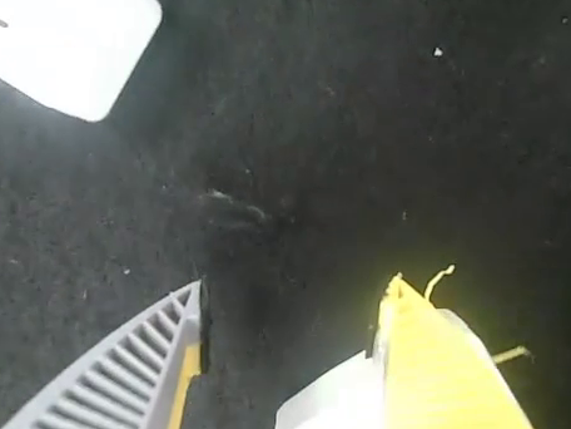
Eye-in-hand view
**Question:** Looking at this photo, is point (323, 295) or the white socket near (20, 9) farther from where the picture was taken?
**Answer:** point (323, 295)

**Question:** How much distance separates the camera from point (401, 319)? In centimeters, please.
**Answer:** 11.5

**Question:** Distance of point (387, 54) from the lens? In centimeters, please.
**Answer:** 13.4

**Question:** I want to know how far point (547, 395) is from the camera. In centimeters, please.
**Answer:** 14.0

